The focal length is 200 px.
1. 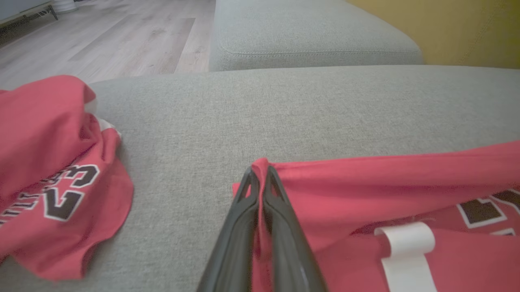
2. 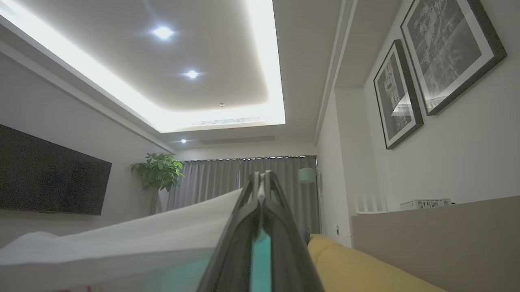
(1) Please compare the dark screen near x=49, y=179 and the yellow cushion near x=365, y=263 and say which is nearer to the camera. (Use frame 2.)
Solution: the yellow cushion
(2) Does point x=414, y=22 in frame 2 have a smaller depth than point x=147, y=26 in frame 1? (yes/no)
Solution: yes
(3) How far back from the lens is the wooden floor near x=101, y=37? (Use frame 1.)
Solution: about 152.0 centimetres
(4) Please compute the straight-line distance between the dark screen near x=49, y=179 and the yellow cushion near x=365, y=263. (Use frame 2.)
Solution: about 290.3 centimetres
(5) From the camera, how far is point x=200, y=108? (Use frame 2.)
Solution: about 314.1 centimetres
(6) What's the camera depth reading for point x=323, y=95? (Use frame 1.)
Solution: about 22.8 centimetres
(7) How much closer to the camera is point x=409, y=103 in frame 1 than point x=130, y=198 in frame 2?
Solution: 289.9 centimetres
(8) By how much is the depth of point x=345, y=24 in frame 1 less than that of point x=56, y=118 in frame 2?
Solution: 169.0 centimetres
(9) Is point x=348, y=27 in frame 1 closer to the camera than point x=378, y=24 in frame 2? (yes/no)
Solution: yes
